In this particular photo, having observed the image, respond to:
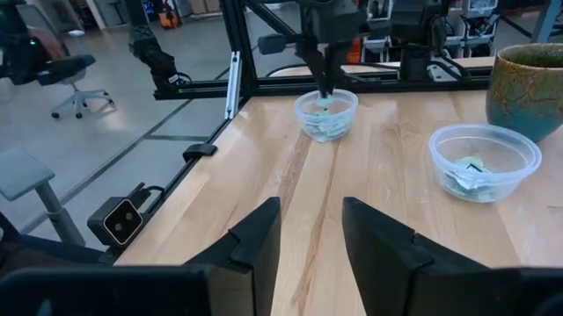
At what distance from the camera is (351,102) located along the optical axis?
0.470 meters

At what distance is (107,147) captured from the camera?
2544 millimetres

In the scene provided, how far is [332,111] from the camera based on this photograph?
0.501 meters

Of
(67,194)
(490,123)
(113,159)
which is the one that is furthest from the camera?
(113,159)

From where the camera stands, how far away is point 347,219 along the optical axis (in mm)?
97

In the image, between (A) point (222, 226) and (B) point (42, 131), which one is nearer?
(A) point (222, 226)

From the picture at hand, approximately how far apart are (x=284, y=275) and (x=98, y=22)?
6826mm

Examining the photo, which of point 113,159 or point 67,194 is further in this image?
point 113,159

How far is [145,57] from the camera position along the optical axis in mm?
669

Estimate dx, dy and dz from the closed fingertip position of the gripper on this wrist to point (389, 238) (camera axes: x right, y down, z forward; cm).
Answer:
(1.6, 0.1, -3.8)

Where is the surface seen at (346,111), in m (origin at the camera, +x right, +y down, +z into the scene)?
(0.097, -0.074, 0.436)

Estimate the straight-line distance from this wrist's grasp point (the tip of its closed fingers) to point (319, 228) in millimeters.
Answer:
228

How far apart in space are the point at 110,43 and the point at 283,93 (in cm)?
599.3

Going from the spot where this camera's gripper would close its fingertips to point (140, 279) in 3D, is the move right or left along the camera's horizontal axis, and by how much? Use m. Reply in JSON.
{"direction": "left", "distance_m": 0.028}

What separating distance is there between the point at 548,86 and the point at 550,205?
0.138m

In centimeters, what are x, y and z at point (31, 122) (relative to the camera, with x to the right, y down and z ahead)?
(-304.0, -45.2, 338.9)

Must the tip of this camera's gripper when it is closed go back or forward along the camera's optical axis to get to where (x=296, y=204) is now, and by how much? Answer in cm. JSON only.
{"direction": "forward", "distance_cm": 25.5}

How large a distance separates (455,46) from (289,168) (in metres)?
1.963

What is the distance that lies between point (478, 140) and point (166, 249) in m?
0.406

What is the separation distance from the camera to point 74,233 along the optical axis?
2.473 ft

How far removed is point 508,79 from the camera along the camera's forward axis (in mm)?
350

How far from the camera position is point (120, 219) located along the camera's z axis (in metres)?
0.342

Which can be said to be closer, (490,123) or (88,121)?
(490,123)

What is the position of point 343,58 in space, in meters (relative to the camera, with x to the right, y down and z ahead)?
(0.084, -0.141, 0.393)

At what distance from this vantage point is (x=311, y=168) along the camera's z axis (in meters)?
0.420

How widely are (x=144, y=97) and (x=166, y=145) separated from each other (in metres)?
1.439

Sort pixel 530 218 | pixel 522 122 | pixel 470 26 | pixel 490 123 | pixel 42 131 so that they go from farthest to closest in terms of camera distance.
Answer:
pixel 42 131
pixel 470 26
pixel 490 123
pixel 522 122
pixel 530 218
